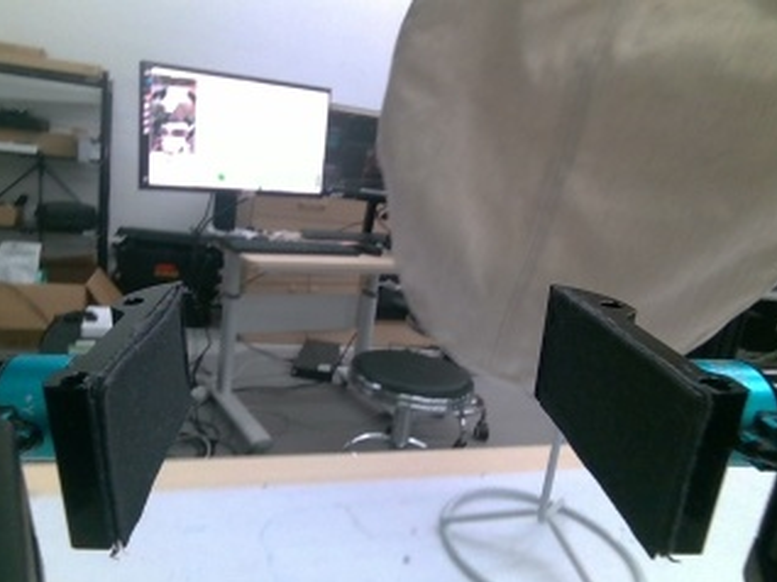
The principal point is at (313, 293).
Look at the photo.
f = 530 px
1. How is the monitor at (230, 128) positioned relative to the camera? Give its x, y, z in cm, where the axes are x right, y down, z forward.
-25.6, -51.2, 165.0
